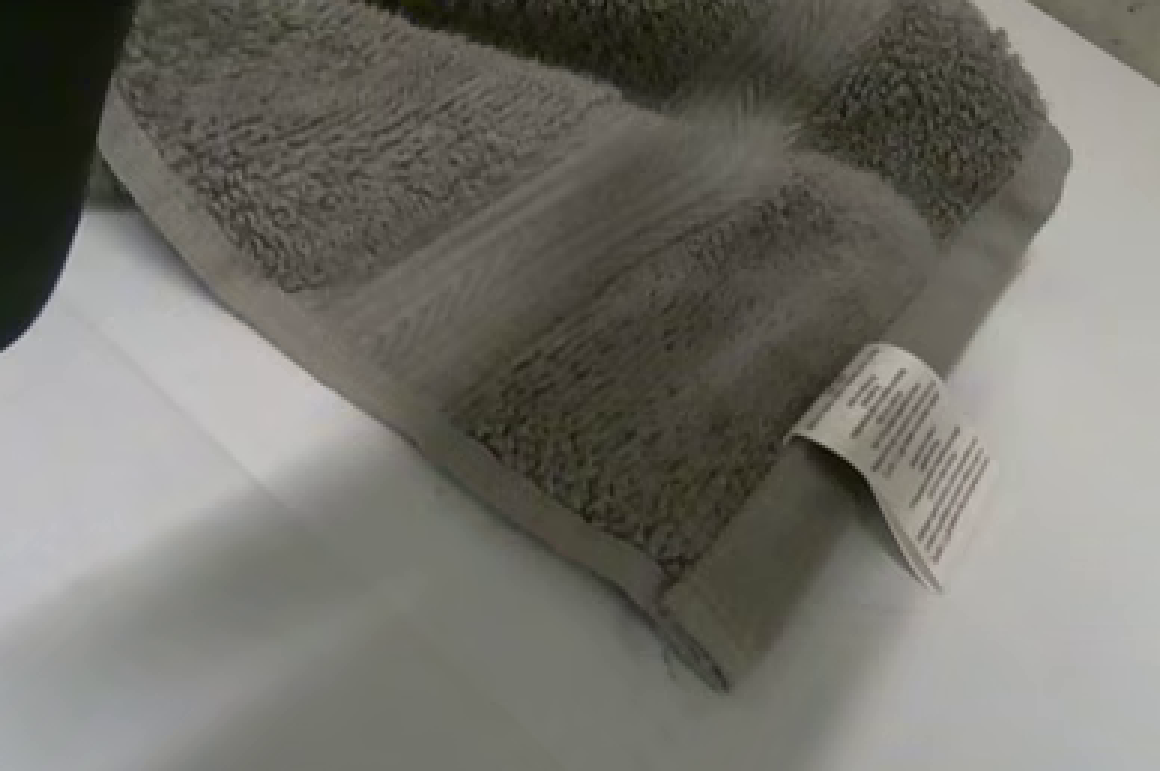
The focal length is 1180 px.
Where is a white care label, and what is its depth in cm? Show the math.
Position in the image: (904, 458)
Edges: (841, 378), (971, 527)
Apparent span = √((971 - 841)² + (527 - 378)²) = 198 px
Physical span ≈ 4.0 cm
Depth = focal length · physical span / apparent span = 1180 · 4.0 / 198 = 23.8 cm
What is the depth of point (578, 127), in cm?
24.6
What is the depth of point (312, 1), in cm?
23.3
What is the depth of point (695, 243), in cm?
25.4
